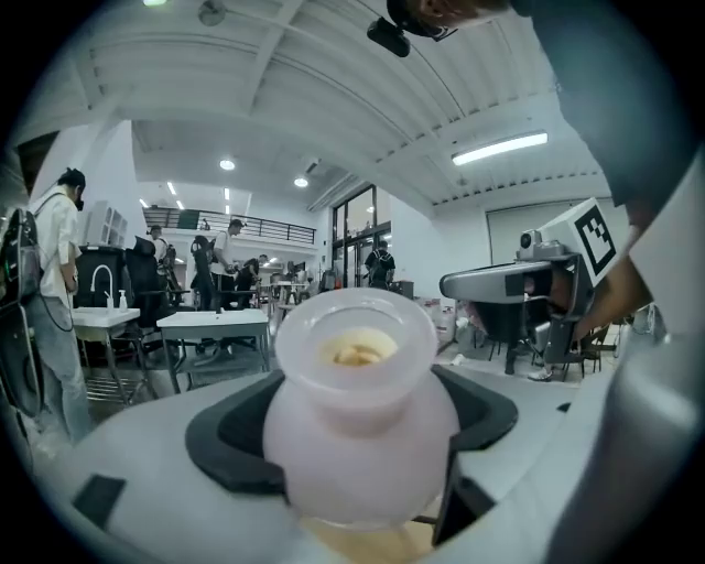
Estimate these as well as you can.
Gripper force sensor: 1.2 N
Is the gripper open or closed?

The gripper is open, with its dark jaws apart on either side of the container.

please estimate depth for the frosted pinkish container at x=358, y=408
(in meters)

0.06 m.

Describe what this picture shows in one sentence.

A fisheye view from a gripper shows a frosted, pale pink rounded container with a flared rim up close, with a person leaning in at the right and other people standing among tables in a large white room behind.

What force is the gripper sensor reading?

The gripper force sensor reads 1.2 N.

